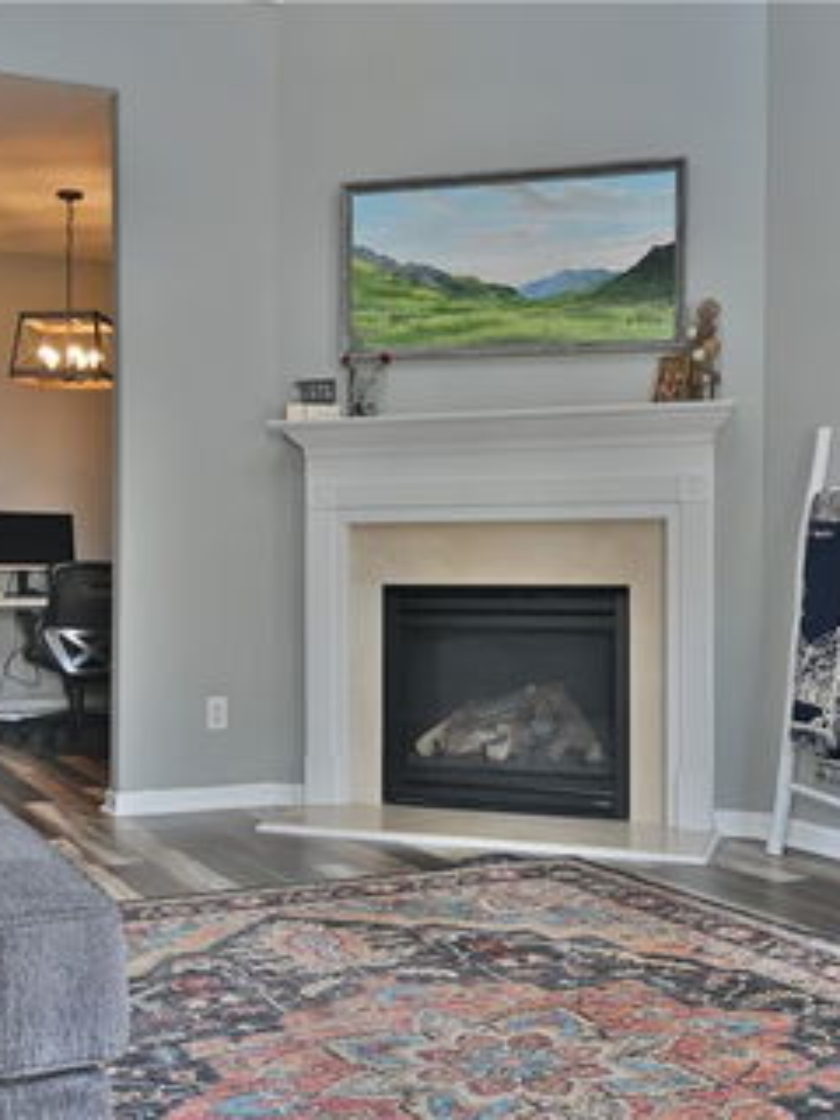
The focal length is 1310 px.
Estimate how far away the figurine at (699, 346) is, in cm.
452.0
